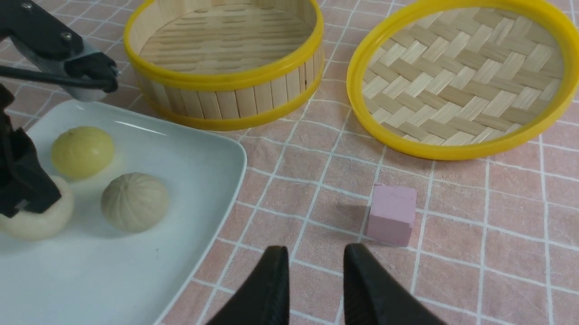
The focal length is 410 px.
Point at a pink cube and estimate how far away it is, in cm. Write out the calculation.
Position in the image: (392, 208)
Edge pixels: (387, 244), (396, 187)
Size in the image = √((396 - 387)² + (244 - 187)²) = 58 px
Physical size ≈ 4.8 cm
Distance from the camera = focal length · physical size / size in the image = 410 · 4.8 / 58 = 33.9 cm
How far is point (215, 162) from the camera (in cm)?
39.8
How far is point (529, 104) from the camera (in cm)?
38.3
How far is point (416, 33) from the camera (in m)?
0.482
